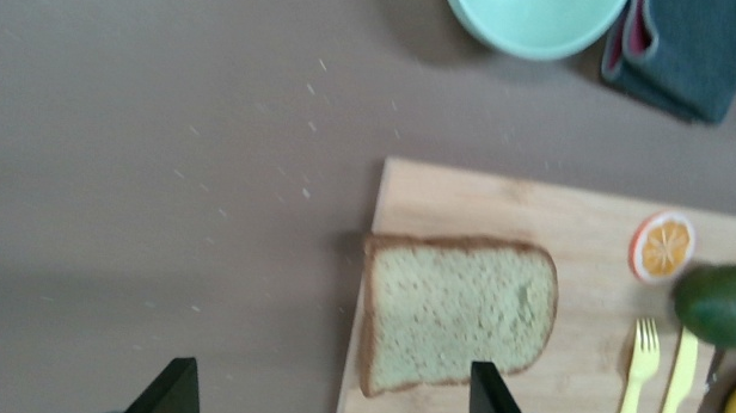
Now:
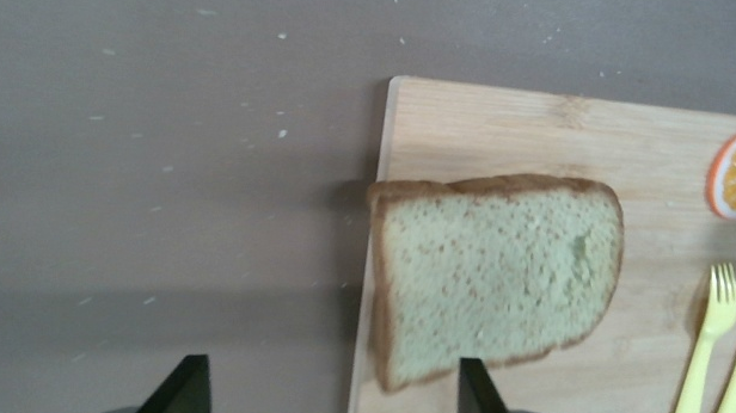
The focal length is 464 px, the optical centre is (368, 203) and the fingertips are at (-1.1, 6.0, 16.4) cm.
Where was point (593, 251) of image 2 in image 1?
[533, 298]
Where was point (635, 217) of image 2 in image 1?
[571, 275]
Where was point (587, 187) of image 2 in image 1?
[527, 248]
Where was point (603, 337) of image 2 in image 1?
[547, 371]
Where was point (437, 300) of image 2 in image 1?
[410, 325]
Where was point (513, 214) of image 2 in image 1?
[470, 264]
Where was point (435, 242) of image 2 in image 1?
[410, 281]
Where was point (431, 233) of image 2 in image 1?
[408, 273]
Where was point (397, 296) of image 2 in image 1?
[380, 319]
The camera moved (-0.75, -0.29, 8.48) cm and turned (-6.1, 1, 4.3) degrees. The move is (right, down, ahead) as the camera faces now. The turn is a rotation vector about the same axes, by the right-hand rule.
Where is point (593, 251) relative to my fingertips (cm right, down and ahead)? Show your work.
Match in image 1: (533, 298)
Lens distortion: small
Corrected for the turn = (533, 298) rotated by (6.1, -1, -4.3) degrees = (526, 235)
Disparity in x = 526 - 593 = -67 px
Pixels from centre = 526 - 368 = 158 px
Depth = (focal length * move right - pixels from centre * move ahead) / disparity = (464 * (-0.75) - 158 * 8.48) / (-67) = (-348 - 1339.84) / (-67) = -1687.84 / (-67) = 25.2 cm
Right of the camera = (x - centre x) * depth / focal length = (593 - 368) * 25.2 / 464 = 12.2 cm
Down from the camera = (y - centre y) * depth / focal length = (251 - 203) * 25.2 / 464 = 2.6 cm
Offset = (right, down, depth) - fingertips = (12.2, 2.6, 25.2) - (-1.1, 6.0, 16.4) = (13.3, -3.4, 8.8) cm
Between the fingers? no
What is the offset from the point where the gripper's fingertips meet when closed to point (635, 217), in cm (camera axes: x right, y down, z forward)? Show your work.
Match in image 1: (571, 275)
Lens distortion: small
Corrected for the turn = (571, 275) rotated by (6.1, -1, -4.3) degrees = (563, 210)
Disparity in x = 563 - 635 = -72 px
Pixels from centre = 563 - 368 = 195 px
Depth = (focal length * move right - pixels from centre * move ahead) / disparity = (464 * (-0.75) - 195 * 8.48) / (-72) = (-348 - 1653.6) / (-72) = -2001.6 / (-72) = 27.8 cm
Right of the camera = (x - centre x) * depth / focal length = (635 - 368) * 27.8 / 464 = 16.0 cm
Down from the camera = (y - centre y) * depth / focal length = (217 - 203) * 27.8 / 464 = 0.8 cm
Offset = (right, down, depth) - fingertips = (16.0, 0.8, 27.8) - (-1.1, 6.0, 16.4) = (17.1, -5.2, 11.4) cm
Between the fingers? no
